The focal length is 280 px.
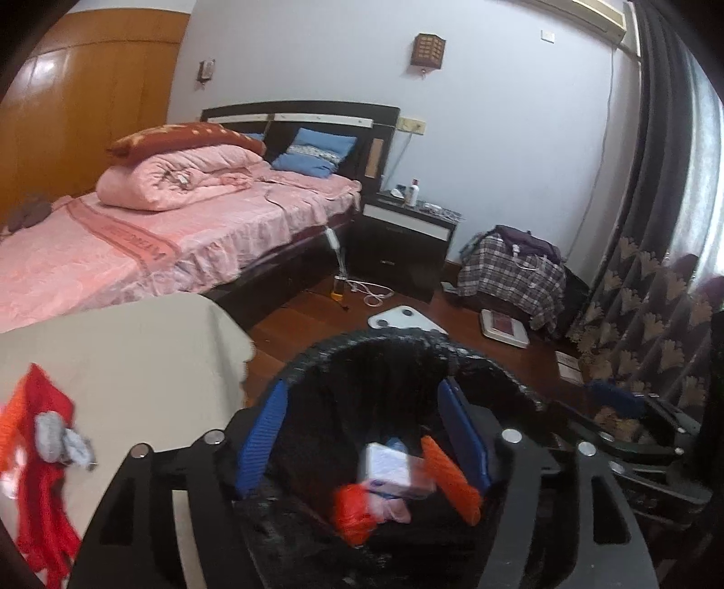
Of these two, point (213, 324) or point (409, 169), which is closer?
point (213, 324)

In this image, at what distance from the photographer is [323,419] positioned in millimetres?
285

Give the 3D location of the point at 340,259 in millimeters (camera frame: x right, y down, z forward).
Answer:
(-112, -249, 1407)

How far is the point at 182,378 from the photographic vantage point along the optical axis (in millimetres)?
244

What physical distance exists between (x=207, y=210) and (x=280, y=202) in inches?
12.86

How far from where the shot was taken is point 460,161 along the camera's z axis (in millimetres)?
1397

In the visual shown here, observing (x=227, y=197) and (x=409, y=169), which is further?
(x=409, y=169)

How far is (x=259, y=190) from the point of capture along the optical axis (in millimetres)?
1179

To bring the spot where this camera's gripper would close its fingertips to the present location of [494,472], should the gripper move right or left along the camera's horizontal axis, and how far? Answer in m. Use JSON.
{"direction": "right", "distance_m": 0.038}

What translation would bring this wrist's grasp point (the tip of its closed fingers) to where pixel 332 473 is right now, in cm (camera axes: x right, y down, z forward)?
(-3.4, 15.4, 14.7)

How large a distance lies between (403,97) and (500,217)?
94.9 cm

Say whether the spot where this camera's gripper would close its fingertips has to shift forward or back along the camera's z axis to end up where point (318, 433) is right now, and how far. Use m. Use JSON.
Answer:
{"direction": "forward", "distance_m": 0.145}

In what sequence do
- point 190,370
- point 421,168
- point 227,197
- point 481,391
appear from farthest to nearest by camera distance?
1. point 421,168
2. point 227,197
3. point 481,391
4. point 190,370

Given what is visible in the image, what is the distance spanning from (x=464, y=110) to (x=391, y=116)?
452 millimetres

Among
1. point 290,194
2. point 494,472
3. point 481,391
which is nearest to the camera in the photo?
point 494,472

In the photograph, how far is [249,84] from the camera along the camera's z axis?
159.2 cm

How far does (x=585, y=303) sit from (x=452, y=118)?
1.31 meters

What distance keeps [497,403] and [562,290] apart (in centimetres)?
132.4

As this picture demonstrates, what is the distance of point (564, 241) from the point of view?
1.34 metres

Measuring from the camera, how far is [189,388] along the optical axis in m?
0.24

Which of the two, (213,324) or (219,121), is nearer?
(213,324)

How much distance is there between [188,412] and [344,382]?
0.17 m

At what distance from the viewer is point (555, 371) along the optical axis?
1.15 metres

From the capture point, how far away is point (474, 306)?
1.49 m

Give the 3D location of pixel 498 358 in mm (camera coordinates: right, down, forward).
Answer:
(638, 232, 1172)

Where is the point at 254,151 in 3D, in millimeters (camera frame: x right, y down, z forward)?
(-523, -759, 1115)

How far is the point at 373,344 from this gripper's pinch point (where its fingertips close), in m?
0.19
